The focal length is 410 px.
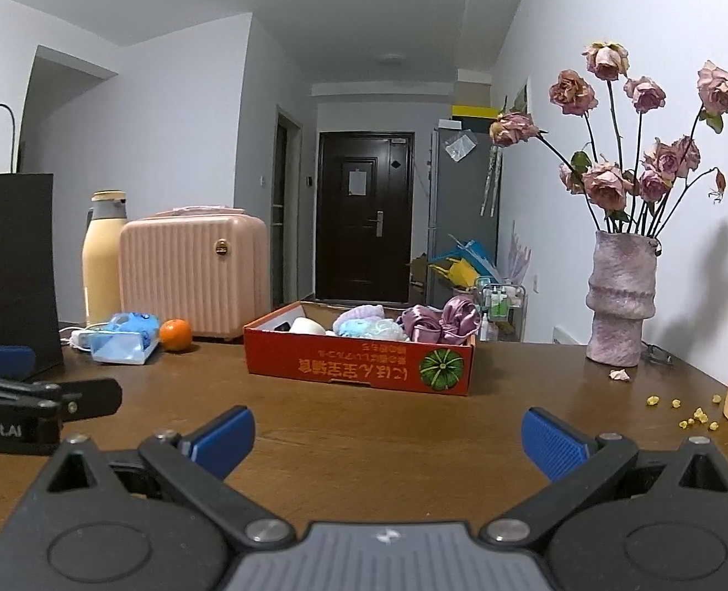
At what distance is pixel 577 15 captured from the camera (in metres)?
1.17

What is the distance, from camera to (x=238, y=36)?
2.66 m

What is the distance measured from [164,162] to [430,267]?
228.1cm

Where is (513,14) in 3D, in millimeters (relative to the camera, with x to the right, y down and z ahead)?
(1005, -1996, 2251)

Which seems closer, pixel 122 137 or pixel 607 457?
pixel 607 457

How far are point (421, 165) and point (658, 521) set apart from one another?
16.525 feet

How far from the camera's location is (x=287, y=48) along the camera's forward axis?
11.237 ft

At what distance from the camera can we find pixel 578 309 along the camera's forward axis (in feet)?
4.51

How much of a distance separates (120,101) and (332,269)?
319.6 cm

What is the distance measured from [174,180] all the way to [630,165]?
3025mm

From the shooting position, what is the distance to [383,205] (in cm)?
490.3

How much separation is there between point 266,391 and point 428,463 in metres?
0.25

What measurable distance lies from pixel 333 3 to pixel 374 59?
3.985 ft

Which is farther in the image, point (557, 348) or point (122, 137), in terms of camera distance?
point (122, 137)

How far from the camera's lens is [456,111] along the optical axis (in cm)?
313.4

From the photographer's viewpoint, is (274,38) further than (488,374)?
Yes

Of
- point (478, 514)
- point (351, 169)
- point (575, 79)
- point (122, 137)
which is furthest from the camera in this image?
point (351, 169)

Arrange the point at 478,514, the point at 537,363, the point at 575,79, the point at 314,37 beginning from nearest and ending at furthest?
1. the point at 478,514
2. the point at 575,79
3. the point at 537,363
4. the point at 314,37

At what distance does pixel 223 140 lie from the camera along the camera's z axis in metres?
2.81

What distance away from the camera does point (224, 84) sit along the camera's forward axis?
2737mm

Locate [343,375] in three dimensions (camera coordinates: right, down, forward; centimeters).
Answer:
(-2.9, 11.0, 55.7)

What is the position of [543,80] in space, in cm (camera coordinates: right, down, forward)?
(89.2, -111.1, 174.0)

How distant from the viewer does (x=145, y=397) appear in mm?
484
